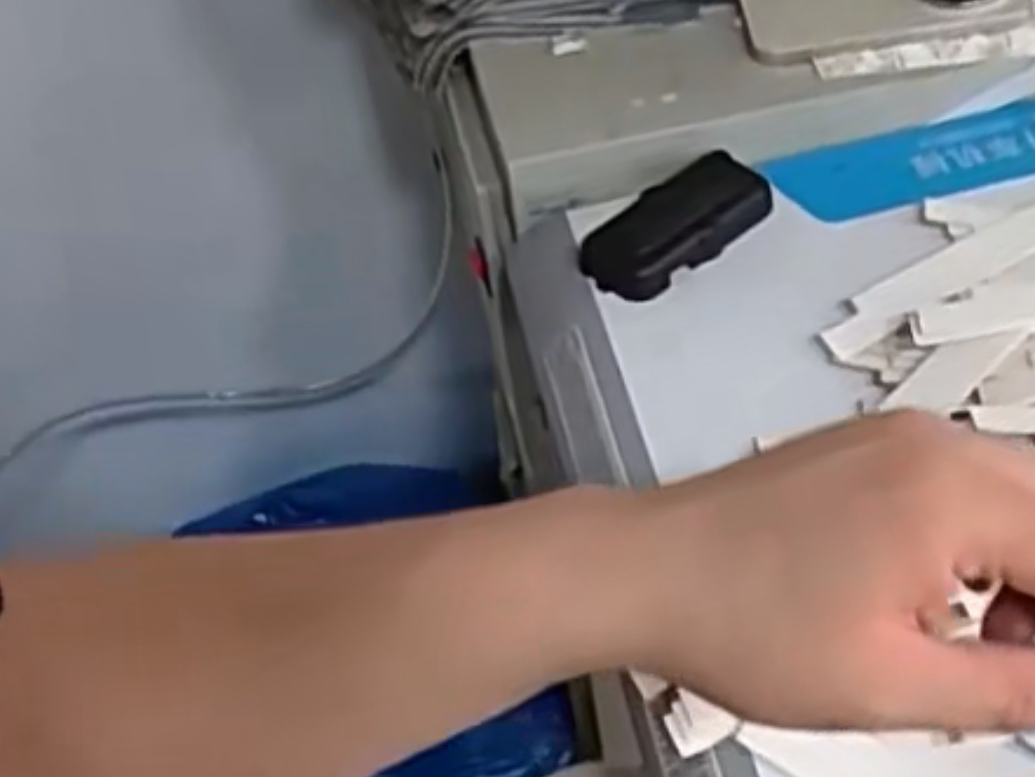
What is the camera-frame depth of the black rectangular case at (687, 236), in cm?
71.1
